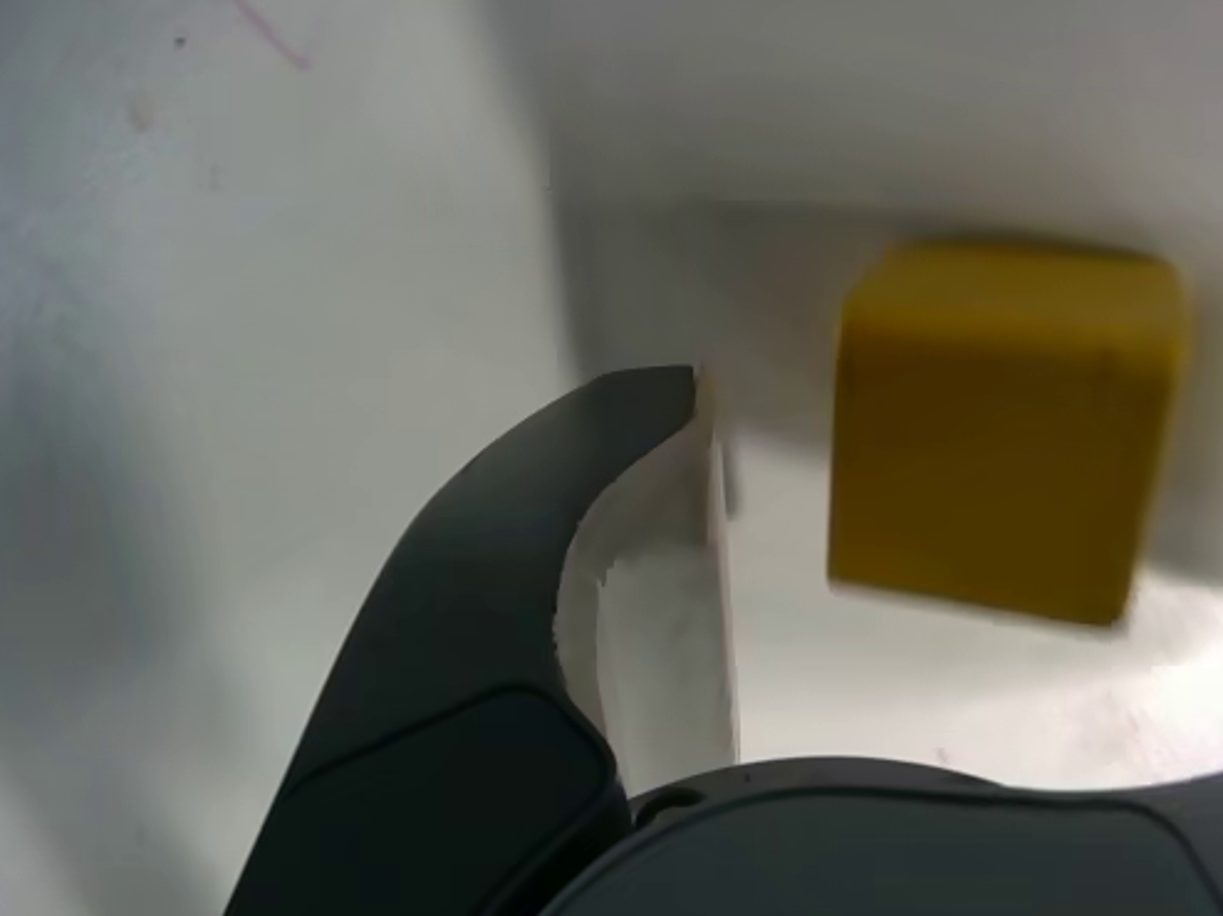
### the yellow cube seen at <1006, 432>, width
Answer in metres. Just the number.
0.040

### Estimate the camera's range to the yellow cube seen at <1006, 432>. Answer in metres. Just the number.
0.118

